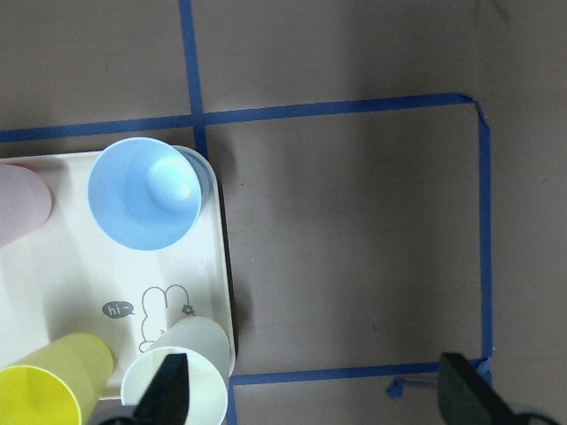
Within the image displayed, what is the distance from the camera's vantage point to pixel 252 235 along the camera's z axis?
0.361 meters

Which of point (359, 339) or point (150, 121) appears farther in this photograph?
point (359, 339)

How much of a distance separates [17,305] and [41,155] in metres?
0.140

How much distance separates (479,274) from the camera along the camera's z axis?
36.4 centimetres

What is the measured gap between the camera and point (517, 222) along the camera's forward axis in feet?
1.173

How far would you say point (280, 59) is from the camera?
33.9 cm

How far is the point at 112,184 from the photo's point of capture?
0.983 ft

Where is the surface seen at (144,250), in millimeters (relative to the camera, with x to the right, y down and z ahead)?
(-96, 24, 279)

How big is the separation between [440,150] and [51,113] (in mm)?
331

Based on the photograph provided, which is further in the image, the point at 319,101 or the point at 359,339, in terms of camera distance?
the point at 359,339

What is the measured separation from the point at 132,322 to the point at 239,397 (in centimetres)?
12.1

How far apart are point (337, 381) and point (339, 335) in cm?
4.5

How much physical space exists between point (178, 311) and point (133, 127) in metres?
0.166

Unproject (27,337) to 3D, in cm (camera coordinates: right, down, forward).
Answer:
(-23.5, 11.3, 37.4)

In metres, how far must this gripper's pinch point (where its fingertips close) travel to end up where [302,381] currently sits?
0.240

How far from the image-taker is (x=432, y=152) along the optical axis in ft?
1.145

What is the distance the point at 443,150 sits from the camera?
0.349m

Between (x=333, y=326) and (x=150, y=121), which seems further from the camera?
(x=333, y=326)

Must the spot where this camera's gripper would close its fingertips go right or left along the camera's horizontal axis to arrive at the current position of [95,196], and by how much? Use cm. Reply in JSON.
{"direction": "left", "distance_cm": 14.3}

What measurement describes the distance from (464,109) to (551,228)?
13.1 cm

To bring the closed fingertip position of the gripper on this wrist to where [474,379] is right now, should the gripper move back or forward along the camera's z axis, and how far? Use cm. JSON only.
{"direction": "back", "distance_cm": 3.5}

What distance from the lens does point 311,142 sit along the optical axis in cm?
34.8

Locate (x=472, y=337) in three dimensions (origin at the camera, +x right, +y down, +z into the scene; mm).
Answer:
(170, 112, 373)

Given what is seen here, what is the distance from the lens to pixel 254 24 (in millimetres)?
335

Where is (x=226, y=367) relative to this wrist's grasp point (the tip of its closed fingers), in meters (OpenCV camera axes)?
(-0.058, 0.061, 0.157)
